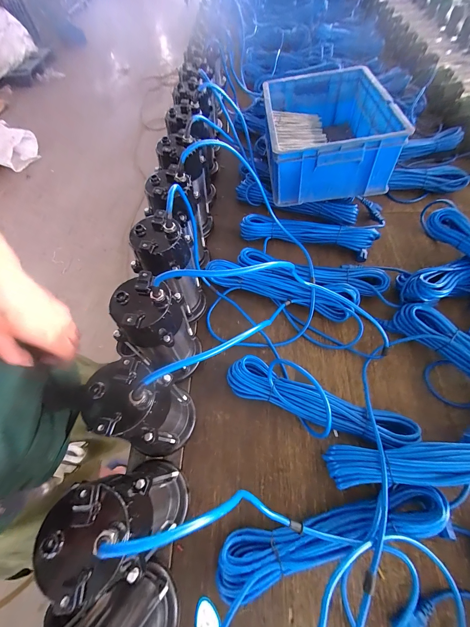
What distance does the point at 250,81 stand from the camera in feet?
3.493

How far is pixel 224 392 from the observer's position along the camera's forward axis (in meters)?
0.522

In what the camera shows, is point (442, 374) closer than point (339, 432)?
No

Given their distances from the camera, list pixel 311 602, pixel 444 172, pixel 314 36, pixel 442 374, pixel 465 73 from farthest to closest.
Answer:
pixel 314 36
pixel 465 73
pixel 444 172
pixel 442 374
pixel 311 602

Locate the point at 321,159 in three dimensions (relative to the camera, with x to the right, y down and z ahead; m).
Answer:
(0.197, -0.350, 0.578)

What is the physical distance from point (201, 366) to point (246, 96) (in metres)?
1.030

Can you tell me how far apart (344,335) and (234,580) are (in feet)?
1.494

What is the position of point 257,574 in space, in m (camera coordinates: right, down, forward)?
(0.032, 0.360, 0.352)

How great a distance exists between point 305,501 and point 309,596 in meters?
0.114

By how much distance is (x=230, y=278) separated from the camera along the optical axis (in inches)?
23.70

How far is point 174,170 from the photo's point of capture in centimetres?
47.3

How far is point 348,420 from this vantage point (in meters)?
0.453

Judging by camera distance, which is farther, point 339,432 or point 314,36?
point 314,36

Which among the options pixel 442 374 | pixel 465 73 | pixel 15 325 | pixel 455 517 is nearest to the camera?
pixel 15 325

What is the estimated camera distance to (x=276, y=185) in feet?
2.220

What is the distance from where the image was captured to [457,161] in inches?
33.73

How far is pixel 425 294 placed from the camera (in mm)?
534

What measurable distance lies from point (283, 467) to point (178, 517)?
19.3cm

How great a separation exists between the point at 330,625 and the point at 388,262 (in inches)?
27.91

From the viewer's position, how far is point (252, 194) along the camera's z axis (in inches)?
29.55

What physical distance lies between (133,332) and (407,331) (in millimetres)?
537

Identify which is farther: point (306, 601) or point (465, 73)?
point (465, 73)

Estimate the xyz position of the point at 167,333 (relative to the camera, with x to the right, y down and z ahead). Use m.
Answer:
(-0.099, 0.029, 0.371)
